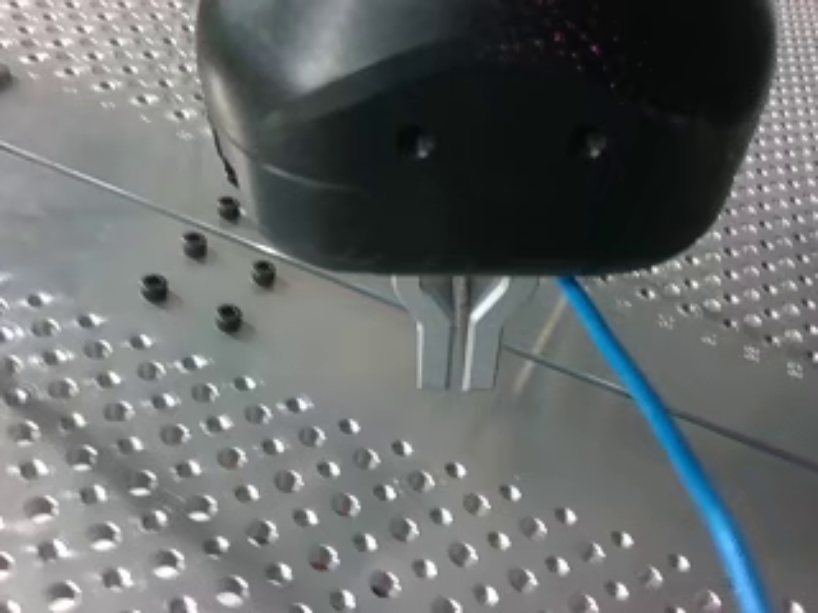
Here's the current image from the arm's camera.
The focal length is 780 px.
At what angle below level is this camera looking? About 42°
